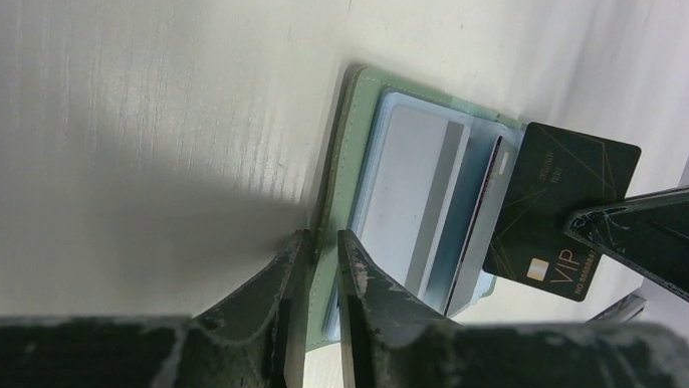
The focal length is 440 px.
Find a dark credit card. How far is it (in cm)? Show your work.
Pixel: (572, 170)
Endpoints: (536, 287), (585, 135)
Size in pixels = sqrt((585 - 536)^2 + (287 - 135)^2) = 160 px
Real size: about 8.1 cm
Depth = focal length * real size / size in pixels = 440 * 8.1 / 160 = 22.3 cm
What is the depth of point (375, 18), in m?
0.142
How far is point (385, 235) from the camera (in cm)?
16.6
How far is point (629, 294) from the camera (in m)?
0.611
